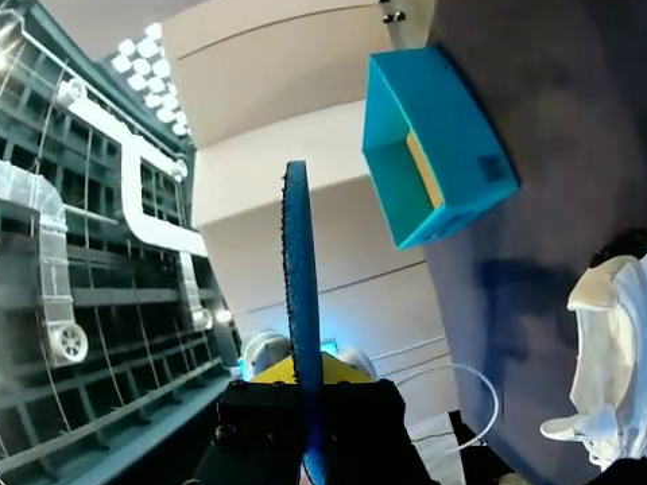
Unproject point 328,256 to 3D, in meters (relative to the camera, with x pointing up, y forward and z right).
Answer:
(-0.093, 1.871, 0.031)

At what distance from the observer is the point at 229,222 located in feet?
5.659

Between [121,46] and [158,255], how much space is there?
17.810 ft

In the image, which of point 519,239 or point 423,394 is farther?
point 423,394

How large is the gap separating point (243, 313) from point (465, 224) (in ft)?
5.767

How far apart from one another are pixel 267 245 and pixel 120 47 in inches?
230.12

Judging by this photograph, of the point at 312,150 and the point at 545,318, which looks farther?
the point at 312,150

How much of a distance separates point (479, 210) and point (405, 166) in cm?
34.0

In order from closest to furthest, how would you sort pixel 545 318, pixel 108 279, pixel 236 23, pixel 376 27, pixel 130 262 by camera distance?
1. pixel 545 318
2. pixel 236 23
3. pixel 376 27
4. pixel 108 279
5. pixel 130 262

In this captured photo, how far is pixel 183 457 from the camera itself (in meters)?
4.883

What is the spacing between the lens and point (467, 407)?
74.2 cm

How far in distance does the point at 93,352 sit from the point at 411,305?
20.370ft

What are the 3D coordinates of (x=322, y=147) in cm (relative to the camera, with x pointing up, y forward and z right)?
(64.2, 184.7, -0.1)

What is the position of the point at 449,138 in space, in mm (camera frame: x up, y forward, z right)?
(153, 368, 185)

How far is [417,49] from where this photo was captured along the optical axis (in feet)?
1.348

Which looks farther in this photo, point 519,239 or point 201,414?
point 201,414

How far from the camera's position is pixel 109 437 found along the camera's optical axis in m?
3.691

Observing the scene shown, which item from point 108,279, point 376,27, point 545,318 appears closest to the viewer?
point 545,318

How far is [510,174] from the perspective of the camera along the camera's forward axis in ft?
1.154

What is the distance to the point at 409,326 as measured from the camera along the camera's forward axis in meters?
1.971

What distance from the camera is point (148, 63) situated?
4195mm

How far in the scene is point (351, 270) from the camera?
1.927 m

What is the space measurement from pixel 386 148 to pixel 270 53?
5.415 feet
